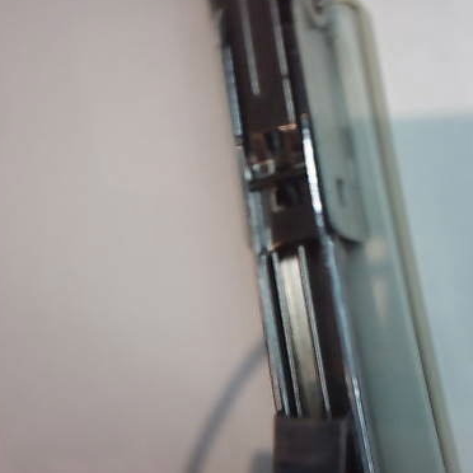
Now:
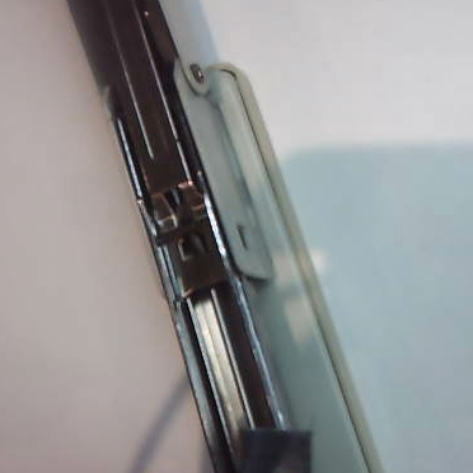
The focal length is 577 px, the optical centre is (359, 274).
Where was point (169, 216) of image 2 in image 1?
[266, 161]
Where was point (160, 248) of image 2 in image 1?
[252, 194]
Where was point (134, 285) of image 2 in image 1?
[228, 246]
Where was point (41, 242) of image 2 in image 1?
[133, 206]
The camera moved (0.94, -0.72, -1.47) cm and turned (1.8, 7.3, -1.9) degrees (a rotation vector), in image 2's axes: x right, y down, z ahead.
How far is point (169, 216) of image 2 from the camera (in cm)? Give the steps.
Same point in image 1: (266, 161)
Lens distortion: small
With the camera's turn undone = (266, 161) rotated by (-1.8, -7.3, 1.9) degrees = (193, 172)
Shift in y = 172 − 216 = -44 px
Pixels from centre = 172 − 274 = -102 px
Depth = (focal length × move down − pixels from centre × move ahead) / shift = (577 × (-0.72) − (-102) × (-1.47)) / (-44) = (-415.44 − 149.94) / (-44) = -565.38 / (-44) = 12.8 cm
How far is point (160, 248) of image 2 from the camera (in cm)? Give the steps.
Same point in image 1: (252, 194)
Lens distortion: small
With the camera's turn undone = (252, 194) rotated by (-1.8, -7.3, 1.9) degrees = (177, 205)
Shift in y = 205 − 248 = -43 px
Pixels from centre = 205 − 274 = -69 px
Depth = (focal length × move down − pixels from centre × move ahead) / shift = (577 × (-0.72) − (-69) × (-1.47)) / (-43) = (-415.44 − 101.43) / (-43) = -516.87 / (-43) = 12.0 cm
